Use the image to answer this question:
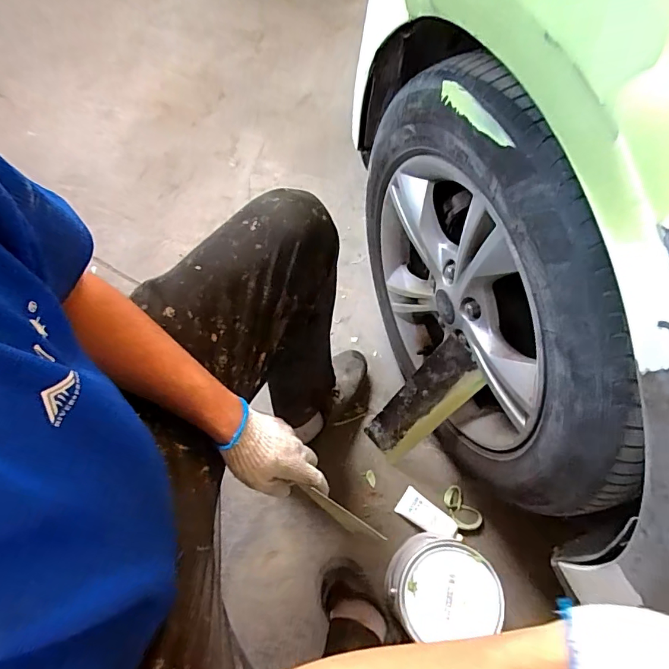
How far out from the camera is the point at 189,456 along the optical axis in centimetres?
49.9

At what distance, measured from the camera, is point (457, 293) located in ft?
2.081

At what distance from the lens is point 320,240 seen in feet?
1.805

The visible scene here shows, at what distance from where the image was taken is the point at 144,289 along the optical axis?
20.69 inches

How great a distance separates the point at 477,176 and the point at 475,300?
189mm

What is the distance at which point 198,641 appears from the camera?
1.373 feet

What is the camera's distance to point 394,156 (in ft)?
2.210

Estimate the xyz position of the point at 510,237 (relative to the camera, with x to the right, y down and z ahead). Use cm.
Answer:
(18.4, -10.1, 46.6)

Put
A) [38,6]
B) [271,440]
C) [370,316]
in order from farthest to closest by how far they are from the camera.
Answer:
1. [38,6]
2. [370,316]
3. [271,440]

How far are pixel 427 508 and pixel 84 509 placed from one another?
68.8 cm

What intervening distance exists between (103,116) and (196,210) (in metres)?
0.426

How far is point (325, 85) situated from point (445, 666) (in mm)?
1446

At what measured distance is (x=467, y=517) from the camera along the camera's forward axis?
2.752ft

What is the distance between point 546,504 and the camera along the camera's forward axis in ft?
1.861

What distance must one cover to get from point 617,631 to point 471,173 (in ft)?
1.386

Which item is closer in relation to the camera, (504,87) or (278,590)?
(504,87)

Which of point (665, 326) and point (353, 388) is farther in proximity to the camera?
point (353, 388)

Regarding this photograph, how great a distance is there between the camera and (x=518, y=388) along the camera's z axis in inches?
21.48

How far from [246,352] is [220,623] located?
28.1 cm

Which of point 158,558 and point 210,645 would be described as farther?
point 210,645

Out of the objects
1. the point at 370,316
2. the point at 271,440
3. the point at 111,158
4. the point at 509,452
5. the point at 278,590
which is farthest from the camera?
the point at 111,158

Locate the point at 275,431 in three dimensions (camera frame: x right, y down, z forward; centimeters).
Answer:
(-6.9, 11.3, 52.4)

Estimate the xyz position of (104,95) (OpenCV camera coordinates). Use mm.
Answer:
(-651, -677, 1265)
